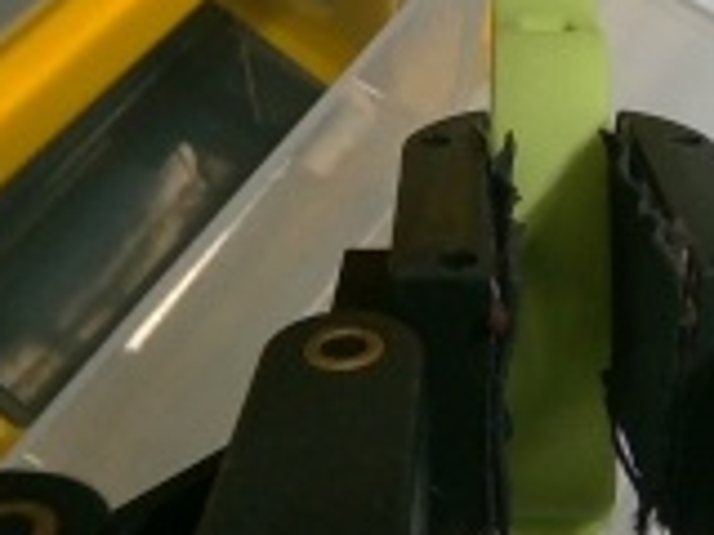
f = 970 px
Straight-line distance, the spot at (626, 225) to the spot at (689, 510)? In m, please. 0.024 m
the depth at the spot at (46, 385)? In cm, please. 22.4 cm
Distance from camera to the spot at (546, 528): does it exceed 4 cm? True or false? true
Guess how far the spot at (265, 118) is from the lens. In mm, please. 245 mm
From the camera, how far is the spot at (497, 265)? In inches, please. 3.2 in
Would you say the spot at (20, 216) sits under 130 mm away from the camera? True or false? false
